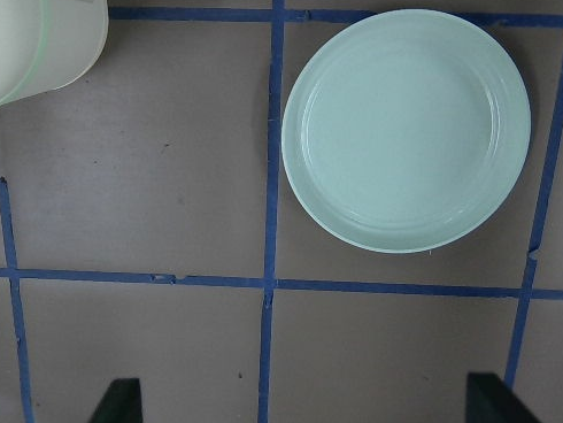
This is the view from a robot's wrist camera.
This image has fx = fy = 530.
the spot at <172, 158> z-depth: 46.8 centimeters
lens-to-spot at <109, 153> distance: 46.8 centimeters
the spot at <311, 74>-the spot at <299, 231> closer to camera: the spot at <311, 74>
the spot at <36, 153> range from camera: 46.9 centimeters
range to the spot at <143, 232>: 49.2 centimeters
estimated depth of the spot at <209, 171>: 47.2 centimeters
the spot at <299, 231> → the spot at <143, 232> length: 14.5 centimeters
